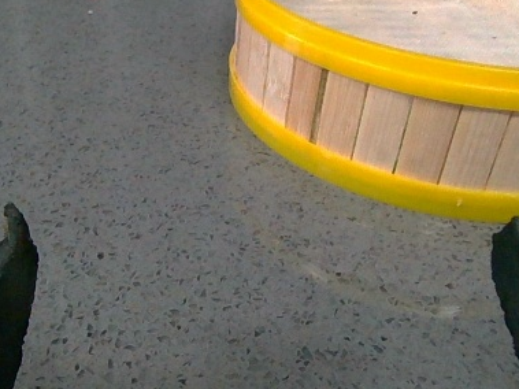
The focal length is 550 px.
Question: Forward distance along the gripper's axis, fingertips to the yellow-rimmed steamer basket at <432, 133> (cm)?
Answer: 10.6 cm

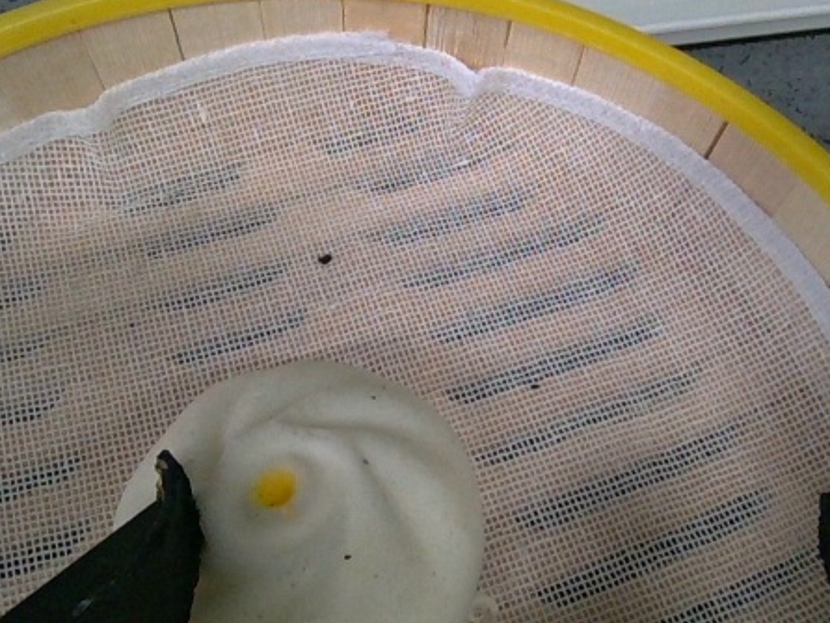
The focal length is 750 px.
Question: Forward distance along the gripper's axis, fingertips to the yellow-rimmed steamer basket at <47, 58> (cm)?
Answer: 7.2 cm

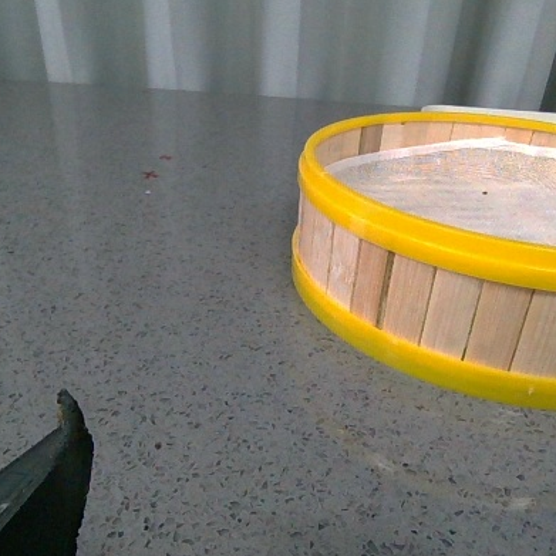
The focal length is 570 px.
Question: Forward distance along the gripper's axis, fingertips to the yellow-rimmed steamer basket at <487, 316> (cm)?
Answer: 10.7 cm

